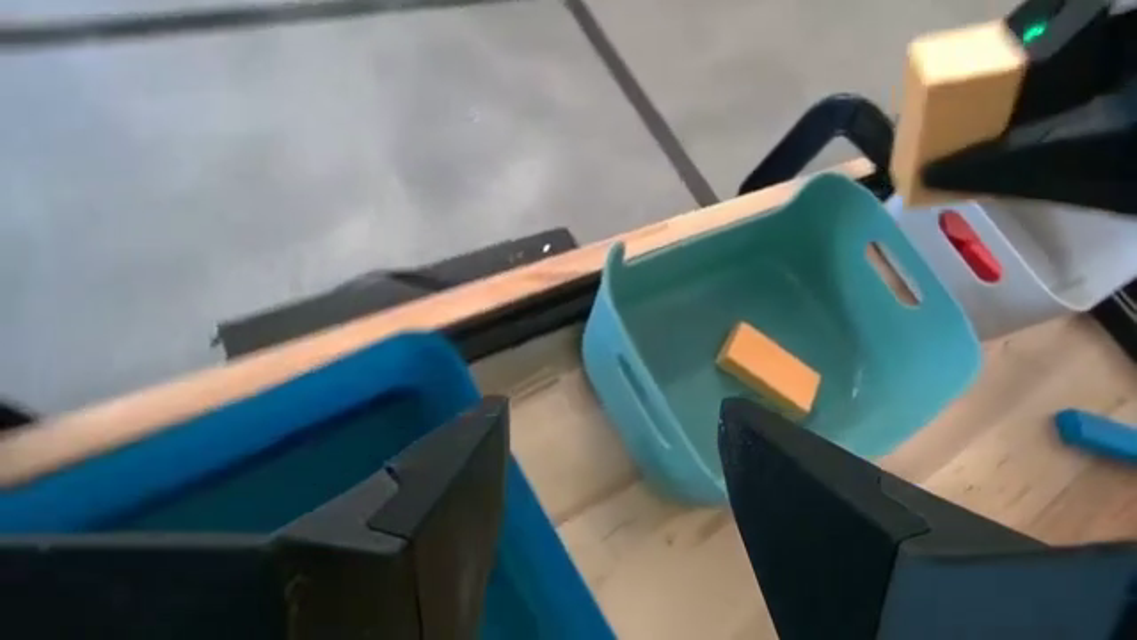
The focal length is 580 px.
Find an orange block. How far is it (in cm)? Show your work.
Position in the image: (755, 361)
Endpoints: (727, 340), (813, 402)
Size in the image = sqrt((813 - 727)^2 + (402 - 340)^2) = 106 px
Real size: about 6.4 cm
Depth = focal length * real size / size in the image = 580 * 6.4 / 106 = 35.0 cm
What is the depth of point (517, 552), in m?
0.263
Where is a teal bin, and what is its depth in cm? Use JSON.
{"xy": [775, 272], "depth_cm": 39.6}
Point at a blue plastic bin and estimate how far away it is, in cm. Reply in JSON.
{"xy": [132, 489], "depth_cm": 22.0}
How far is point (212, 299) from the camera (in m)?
1.091
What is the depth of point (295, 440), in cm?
26.2
